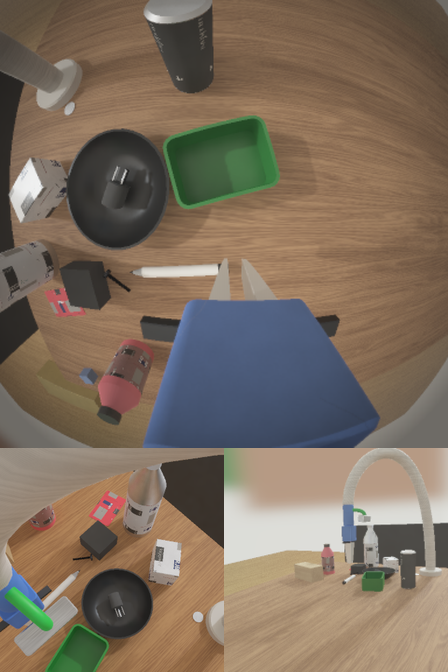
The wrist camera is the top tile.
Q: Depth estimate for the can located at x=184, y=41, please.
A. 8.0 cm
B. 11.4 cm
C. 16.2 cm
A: B
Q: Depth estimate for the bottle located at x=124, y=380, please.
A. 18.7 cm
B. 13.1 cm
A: A
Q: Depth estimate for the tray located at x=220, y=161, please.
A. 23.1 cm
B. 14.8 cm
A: A
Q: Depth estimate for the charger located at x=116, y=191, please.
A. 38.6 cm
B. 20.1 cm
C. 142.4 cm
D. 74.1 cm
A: B
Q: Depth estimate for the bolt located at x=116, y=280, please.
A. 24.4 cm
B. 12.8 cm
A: A
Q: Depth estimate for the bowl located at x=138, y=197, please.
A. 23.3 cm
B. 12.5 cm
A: A
